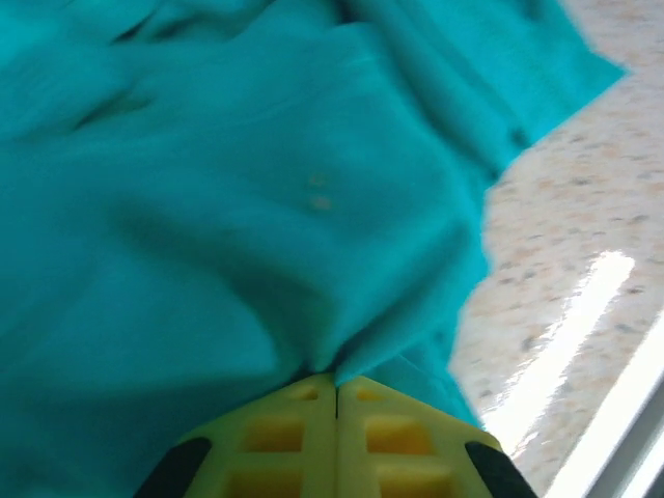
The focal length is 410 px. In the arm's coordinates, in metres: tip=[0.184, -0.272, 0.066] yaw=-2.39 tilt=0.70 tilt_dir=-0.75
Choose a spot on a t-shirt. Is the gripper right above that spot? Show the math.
T-shirt: at (259, 187)
Going straight down, the gripper lands at: (338, 395)
Offset right in the picture ≈ -0.022 m
Offset up in the picture ≈ 0.054 m
Picture right, in the arm's axes = (cos(yaw), sin(yaw)) = (cos(-2.39), sin(-2.39)) = (-0.731, -0.683)
Picture up, in the arm's axes = (-sin(yaw), cos(yaw)) = (0.683, -0.731)
Move = offset right × picture right + offset up × picture up = -0.022 × (-0.731, -0.683) + 0.054 × (0.683, -0.731) = (0.053, -0.024) m
Target = tip + move = (0.184, -0.272) + (0.053, -0.024) = (0.237, -0.296) m
Length of the move = √(0.053² + (-0.024)²) = 0.058 m
Lined up (within 0.02 m)? 0.058 ≥ 0.02, so no
